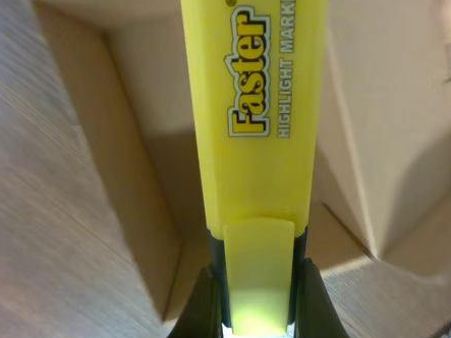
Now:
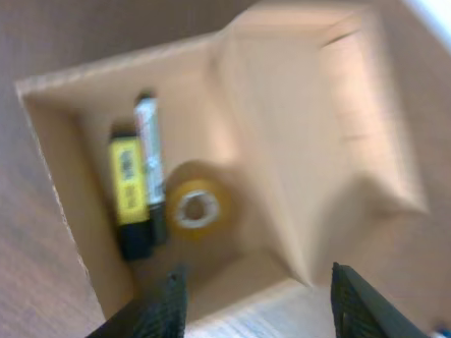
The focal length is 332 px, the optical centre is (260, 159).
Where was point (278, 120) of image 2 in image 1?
[366, 49]
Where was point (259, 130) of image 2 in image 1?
[340, 63]
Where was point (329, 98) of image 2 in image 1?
[432, 21]
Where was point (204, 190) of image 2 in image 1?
hidden
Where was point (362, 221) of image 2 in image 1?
[447, 185]
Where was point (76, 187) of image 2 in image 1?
[108, 120]
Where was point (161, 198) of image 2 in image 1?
hidden
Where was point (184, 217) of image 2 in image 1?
hidden
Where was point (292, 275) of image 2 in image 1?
[358, 245]
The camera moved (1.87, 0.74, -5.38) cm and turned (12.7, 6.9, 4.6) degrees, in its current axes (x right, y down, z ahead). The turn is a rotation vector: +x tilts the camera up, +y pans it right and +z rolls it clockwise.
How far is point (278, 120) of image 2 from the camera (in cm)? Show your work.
Same point in image 1: (366, 49)
Lens distortion: small
Corrected for the turn = (366, 49) rotated by (-12.7, -6.9, -4.6) degrees = (314, 122)
Disparity in x = 314 − 278 = 36 px
Pixels from centre = 314 − 260 = 54 px
Depth = (focal length × move right − pixels from centre × move ahead) ÷ disparity = (332 × 1.87 − 54 × (-5.38)) ÷ 36 = (620.84 − (-290.52)) ÷ 36 = 911.36 ÷ 36 = 25.3 cm
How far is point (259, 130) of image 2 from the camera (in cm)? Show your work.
Same point in image 1: (340, 63)
Lens distortion: small
Corrected for the turn = (340, 63) rotated by (-12.7, -6.9, -4.6) degrees = (292, 136)
Disparity in x = 292 − 259 = 33 px
Pixels from centre = 292 − 260 = 32 px
Depth = (focal length × move right − pixels from centre × move ahead) ÷ disparity = (332 × 1.87 − 32 × (-5.38)) ÷ 33 = (620.84 − (-172.16)) ÷ 33 = 793 ÷ 33 = 24.0 cm
